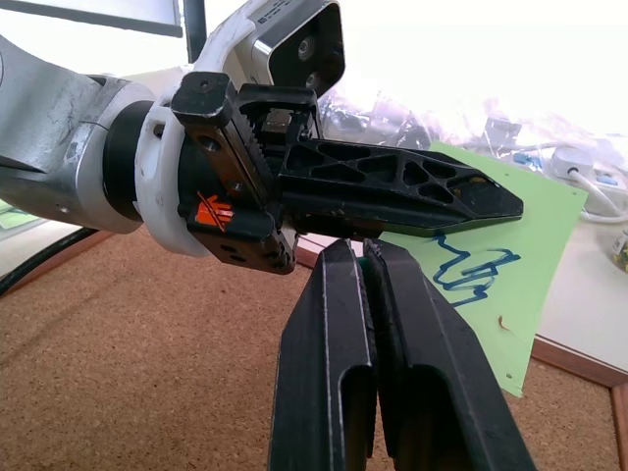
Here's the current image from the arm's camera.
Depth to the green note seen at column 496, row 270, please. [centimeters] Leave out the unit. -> 12.7
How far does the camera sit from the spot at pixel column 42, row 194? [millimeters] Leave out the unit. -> 141
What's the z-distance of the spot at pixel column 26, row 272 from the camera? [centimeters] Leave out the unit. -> 26.2
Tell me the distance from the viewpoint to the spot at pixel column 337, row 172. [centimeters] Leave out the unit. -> 13.7
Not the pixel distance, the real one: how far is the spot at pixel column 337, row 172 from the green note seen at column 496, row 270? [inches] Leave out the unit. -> 2.5
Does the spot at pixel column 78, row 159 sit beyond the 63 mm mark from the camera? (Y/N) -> Y.
